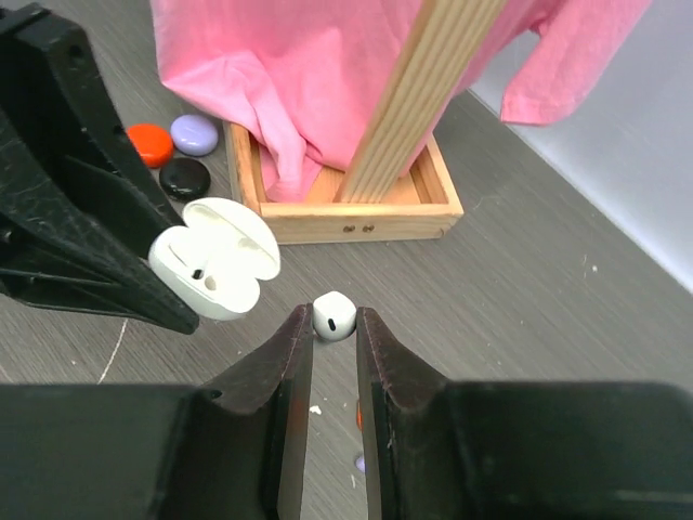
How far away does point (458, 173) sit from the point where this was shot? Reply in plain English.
Roughly 564 mm.
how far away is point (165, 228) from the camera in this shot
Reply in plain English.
Approximately 188 mm.
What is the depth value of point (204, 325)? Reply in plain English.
Looks like 374 mm.
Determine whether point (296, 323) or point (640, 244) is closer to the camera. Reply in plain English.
The nearer one is point (296, 323).
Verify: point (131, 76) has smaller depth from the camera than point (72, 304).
Nope
